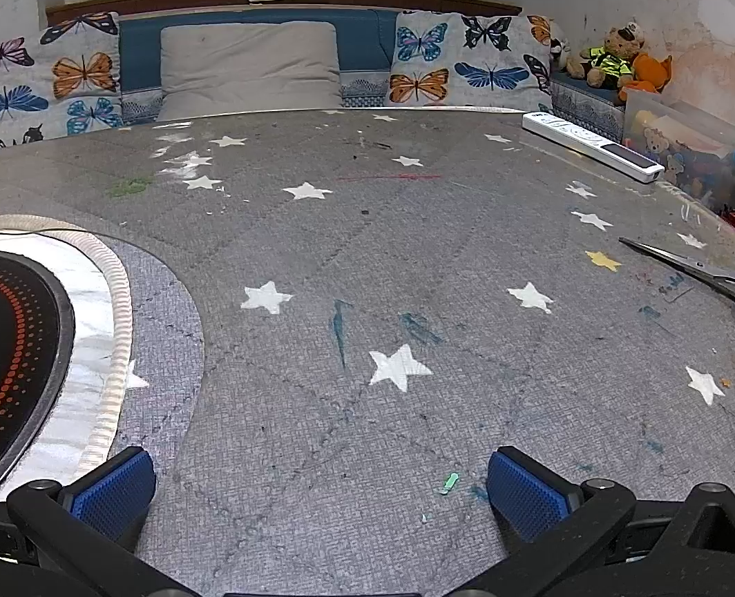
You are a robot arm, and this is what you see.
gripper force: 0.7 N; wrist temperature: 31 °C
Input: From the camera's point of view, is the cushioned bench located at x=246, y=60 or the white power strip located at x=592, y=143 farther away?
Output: the cushioned bench
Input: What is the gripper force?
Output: The gripper force is 0.7 N.
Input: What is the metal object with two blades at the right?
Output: It is a pair of scissors.
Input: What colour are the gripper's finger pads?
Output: Blue
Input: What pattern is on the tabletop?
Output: White stars on grey
